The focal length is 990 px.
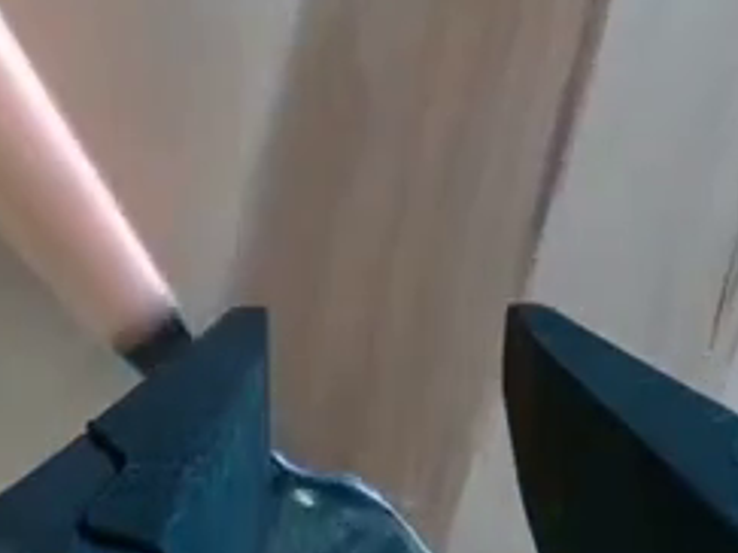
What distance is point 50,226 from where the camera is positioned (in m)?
0.114

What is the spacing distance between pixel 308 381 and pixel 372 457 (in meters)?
0.017

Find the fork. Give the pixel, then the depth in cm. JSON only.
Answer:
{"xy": [77, 235], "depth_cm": 11.6}

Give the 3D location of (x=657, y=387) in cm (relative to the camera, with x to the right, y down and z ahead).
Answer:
(2.4, 0.9, 8.6)

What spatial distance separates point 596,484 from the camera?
0.084 meters

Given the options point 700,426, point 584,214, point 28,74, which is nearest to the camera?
point 700,426

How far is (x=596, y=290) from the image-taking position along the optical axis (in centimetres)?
15.3

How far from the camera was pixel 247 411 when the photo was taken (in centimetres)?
8.3

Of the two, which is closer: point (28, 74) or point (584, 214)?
point (28, 74)

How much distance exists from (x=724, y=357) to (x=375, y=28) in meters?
0.083

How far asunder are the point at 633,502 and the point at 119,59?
0.077 meters

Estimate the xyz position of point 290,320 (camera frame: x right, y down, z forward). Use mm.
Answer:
(-11, 6, 136)

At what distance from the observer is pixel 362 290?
139 millimetres

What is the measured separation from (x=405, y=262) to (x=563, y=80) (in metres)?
0.034

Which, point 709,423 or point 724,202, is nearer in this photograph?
point 709,423

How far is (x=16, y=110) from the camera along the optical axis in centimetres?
10.9

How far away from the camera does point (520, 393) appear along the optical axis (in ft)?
0.333

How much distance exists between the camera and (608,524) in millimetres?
82
